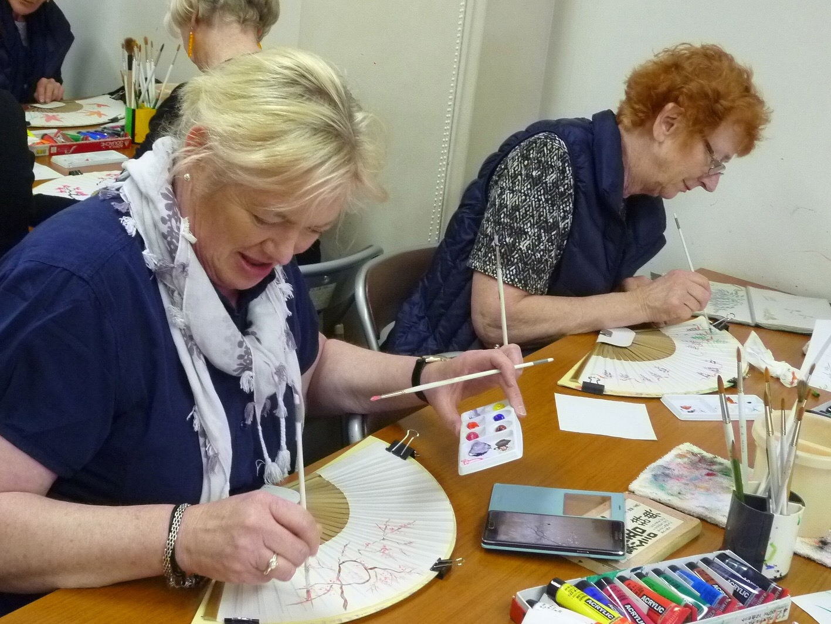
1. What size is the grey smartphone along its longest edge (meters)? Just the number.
0.15
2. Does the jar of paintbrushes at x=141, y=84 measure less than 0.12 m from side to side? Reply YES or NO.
YES
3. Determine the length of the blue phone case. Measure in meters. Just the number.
0.15
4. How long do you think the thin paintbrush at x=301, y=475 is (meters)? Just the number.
0.20
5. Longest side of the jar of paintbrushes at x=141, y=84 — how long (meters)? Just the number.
0.24
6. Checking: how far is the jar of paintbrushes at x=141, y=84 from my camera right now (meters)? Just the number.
2.87
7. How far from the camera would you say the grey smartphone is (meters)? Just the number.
1.35
